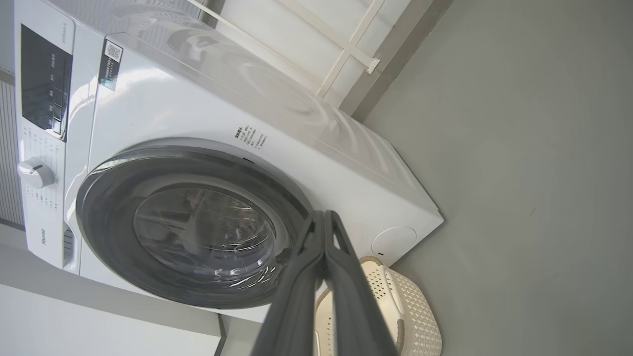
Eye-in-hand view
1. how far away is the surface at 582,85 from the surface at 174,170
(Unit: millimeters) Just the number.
705
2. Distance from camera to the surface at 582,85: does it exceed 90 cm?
no
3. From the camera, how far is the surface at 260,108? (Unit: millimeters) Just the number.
413
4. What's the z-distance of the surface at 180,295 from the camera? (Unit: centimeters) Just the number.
56.5
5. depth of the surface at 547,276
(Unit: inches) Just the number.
13.2
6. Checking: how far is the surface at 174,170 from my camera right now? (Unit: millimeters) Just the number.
382
